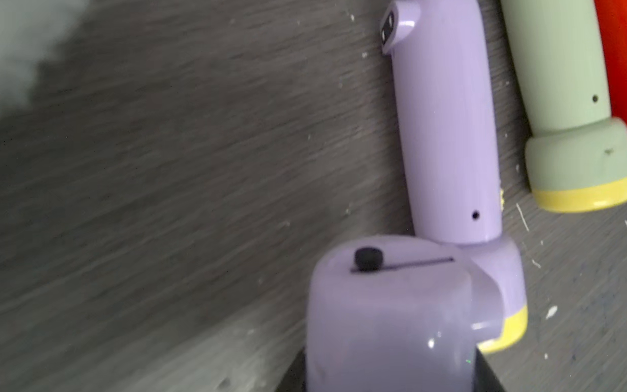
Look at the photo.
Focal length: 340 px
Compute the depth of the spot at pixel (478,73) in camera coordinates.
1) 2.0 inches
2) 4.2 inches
2

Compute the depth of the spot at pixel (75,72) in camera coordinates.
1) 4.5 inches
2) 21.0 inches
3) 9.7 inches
1

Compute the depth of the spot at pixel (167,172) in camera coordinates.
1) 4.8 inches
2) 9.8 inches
1

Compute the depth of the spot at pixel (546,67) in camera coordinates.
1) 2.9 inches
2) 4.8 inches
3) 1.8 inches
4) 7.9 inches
2

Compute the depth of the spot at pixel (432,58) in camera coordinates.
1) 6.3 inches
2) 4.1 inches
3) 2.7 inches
2

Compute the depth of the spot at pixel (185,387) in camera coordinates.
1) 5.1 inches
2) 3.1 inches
1

